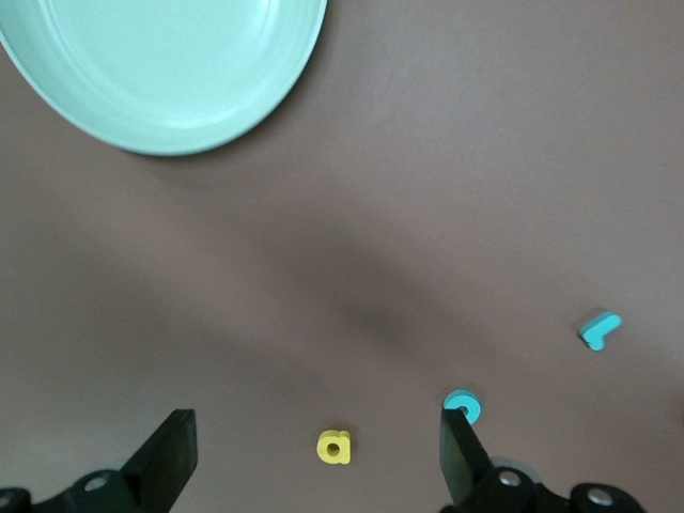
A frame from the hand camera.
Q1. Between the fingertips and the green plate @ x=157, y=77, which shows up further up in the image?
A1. the green plate @ x=157, y=77

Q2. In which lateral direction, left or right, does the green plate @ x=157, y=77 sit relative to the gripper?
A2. left

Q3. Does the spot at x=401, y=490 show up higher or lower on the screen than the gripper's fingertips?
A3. lower

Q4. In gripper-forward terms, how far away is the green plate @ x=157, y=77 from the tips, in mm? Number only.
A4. 101

